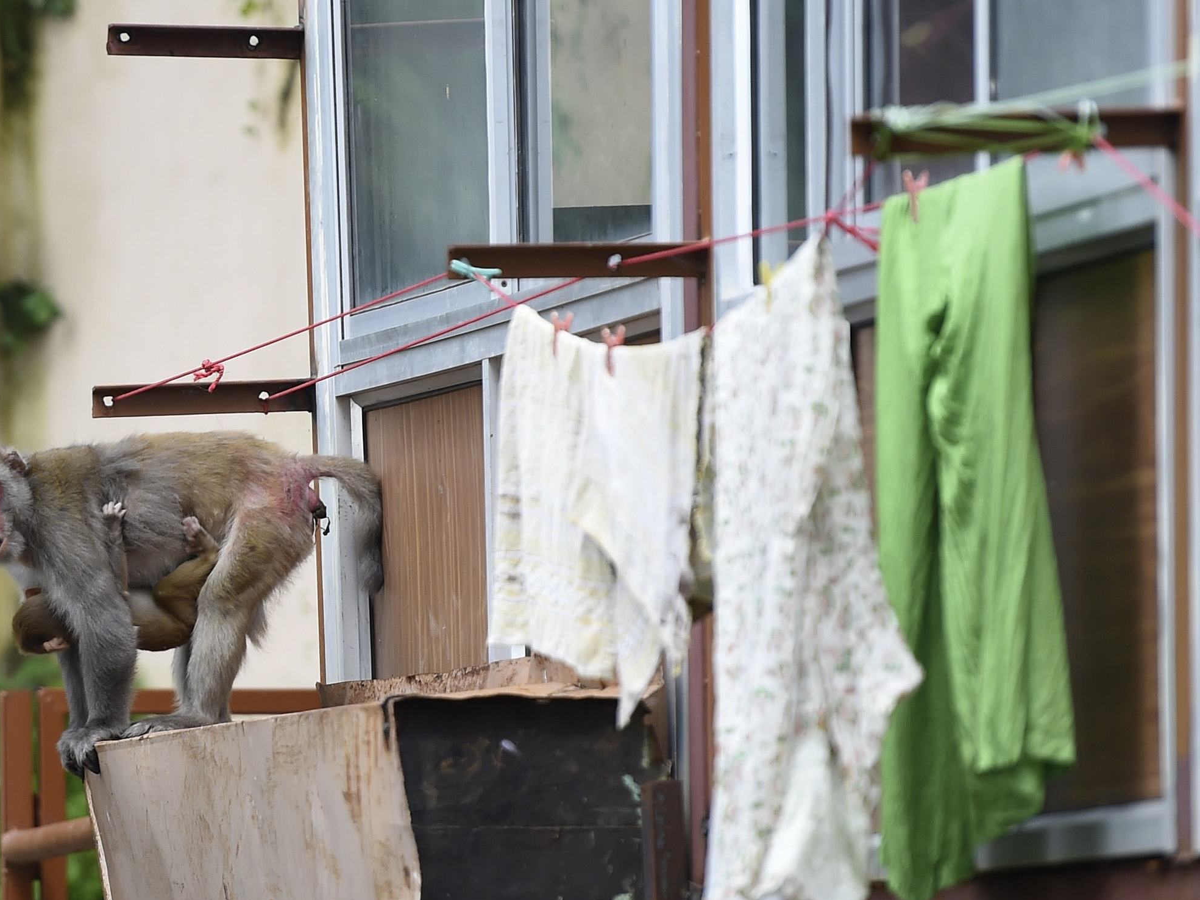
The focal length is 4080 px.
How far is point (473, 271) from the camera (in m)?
9.594
